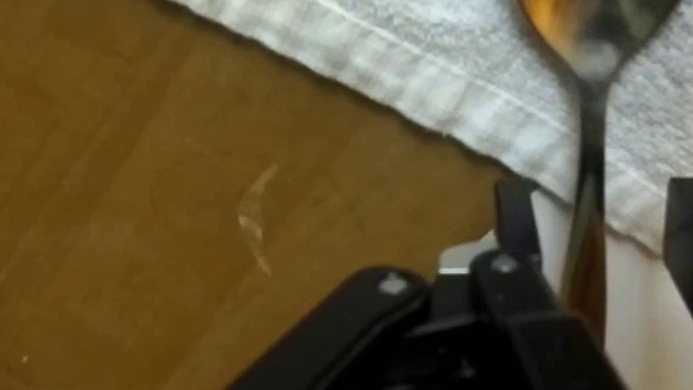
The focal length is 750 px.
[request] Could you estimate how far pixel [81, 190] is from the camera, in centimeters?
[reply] 20 centimeters
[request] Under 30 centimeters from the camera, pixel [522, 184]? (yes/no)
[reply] yes
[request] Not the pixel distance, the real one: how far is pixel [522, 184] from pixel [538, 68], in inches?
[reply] 1 inch
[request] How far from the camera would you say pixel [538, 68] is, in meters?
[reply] 0.16 meters
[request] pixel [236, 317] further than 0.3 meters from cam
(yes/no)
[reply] no
